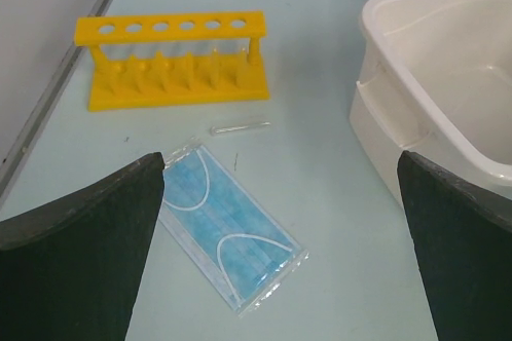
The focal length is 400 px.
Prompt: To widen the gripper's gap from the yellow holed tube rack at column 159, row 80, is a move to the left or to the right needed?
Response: Right

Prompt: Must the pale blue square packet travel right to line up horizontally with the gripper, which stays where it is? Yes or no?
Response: Yes

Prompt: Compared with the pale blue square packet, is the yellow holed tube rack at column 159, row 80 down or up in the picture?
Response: Up

